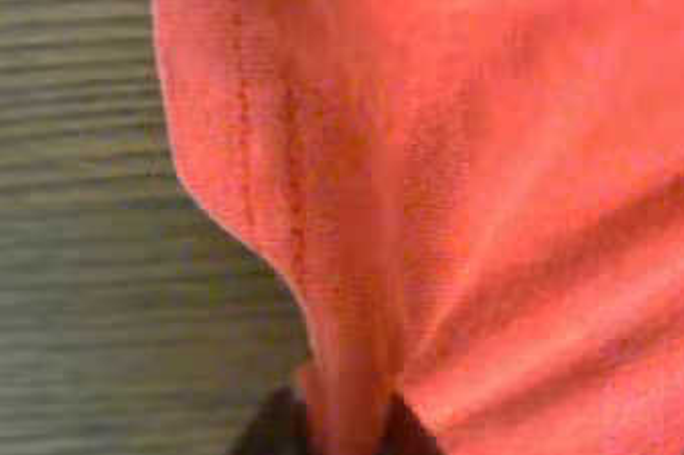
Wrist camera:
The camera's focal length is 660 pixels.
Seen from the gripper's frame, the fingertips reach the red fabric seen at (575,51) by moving 3.8 centimeters right, 4.7 centimeters up and 3.0 centimeters forward.
